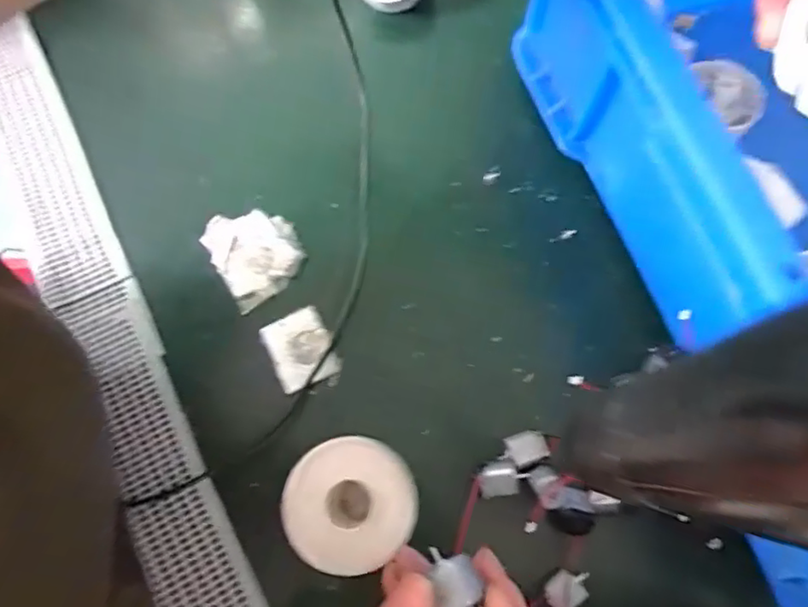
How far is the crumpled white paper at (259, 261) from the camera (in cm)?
40.0
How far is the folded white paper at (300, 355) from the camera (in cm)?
38.2
